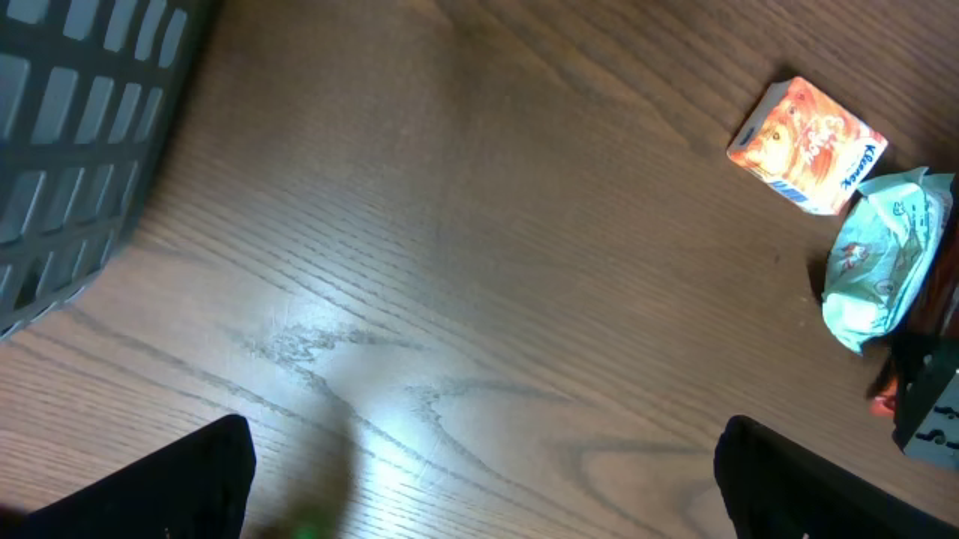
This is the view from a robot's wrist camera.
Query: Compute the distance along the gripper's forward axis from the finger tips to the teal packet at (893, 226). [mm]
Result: 214 mm ahead.
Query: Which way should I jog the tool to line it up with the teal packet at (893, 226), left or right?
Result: Right, that's it.
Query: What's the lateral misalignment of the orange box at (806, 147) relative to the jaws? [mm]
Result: 188 mm right, more or less.
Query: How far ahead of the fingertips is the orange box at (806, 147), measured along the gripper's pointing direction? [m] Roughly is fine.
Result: Approximately 0.21 m.
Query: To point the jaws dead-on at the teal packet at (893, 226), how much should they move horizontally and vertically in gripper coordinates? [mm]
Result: Shift 258 mm right and 36 mm down.
